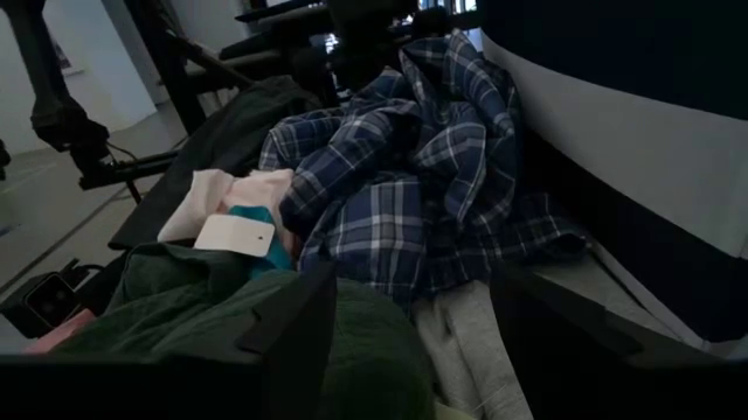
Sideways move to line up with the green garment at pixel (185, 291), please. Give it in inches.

4.8 in left.

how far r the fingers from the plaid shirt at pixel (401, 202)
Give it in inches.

~6.3 in.

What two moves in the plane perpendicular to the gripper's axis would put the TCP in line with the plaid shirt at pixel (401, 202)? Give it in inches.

0.2 in right, 1.3 in down.

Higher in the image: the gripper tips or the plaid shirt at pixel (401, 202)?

The plaid shirt at pixel (401, 202).

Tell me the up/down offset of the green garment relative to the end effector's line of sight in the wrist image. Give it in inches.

2.5 in down.

